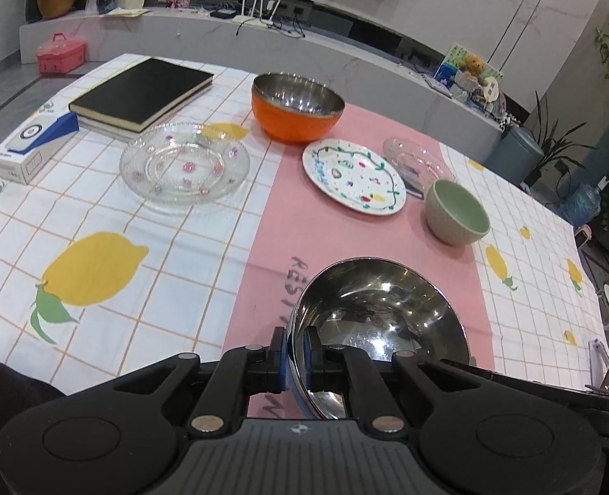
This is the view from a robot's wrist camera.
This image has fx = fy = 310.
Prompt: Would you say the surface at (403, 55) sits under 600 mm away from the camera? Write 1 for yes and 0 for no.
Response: 0

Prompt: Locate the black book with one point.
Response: (141, 93)

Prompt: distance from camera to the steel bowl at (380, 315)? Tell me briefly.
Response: Maybe 212 mm.

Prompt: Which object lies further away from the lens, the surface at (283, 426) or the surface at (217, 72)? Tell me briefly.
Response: The surface at (217, 72), by depth.

